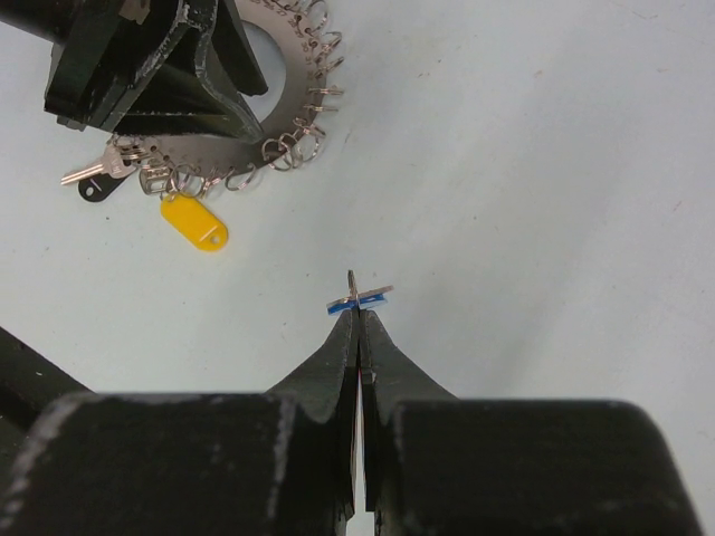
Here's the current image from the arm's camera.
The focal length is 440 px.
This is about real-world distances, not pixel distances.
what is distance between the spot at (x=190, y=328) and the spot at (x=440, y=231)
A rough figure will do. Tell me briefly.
Somewhere around 7 in.
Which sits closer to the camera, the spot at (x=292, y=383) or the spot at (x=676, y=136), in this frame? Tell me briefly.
the spot at (x=292, y=383)
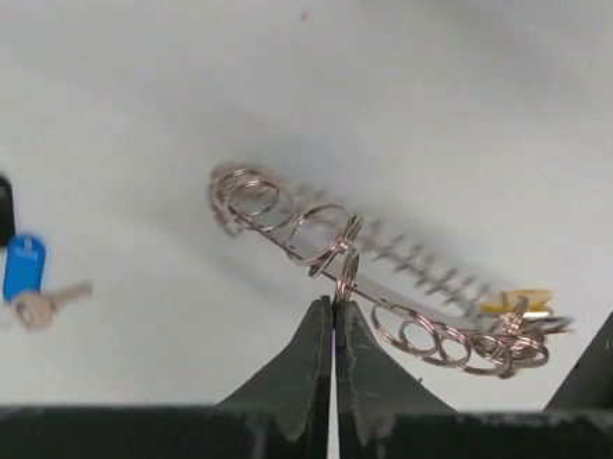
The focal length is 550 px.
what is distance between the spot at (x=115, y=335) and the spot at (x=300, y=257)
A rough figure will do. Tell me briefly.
Somewhere around 5 in.
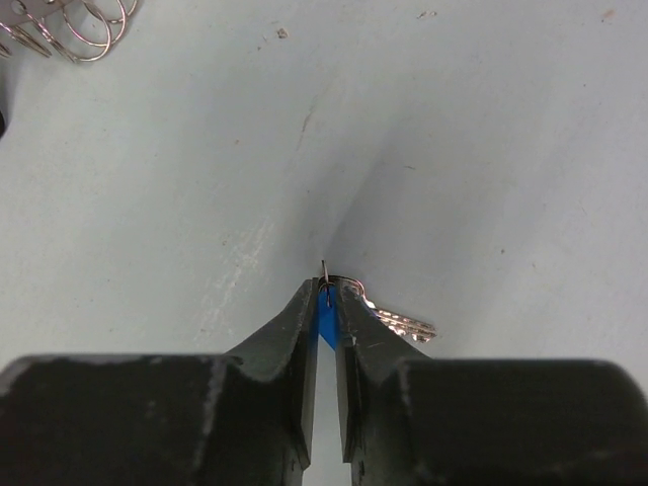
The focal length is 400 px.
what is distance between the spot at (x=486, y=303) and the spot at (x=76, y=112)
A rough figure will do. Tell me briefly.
Somewhere around 7 in.
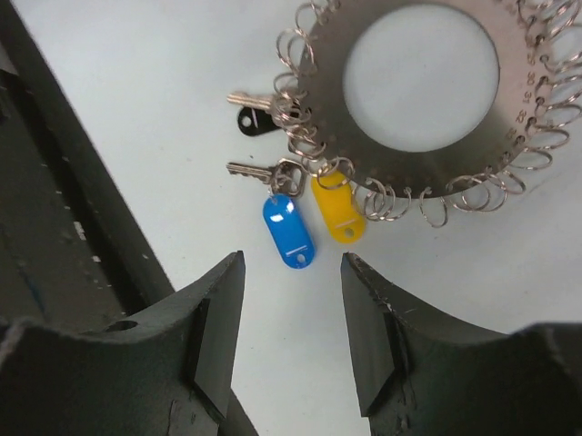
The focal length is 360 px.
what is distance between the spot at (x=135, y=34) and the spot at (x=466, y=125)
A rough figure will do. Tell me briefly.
Somewhere around 9 in.
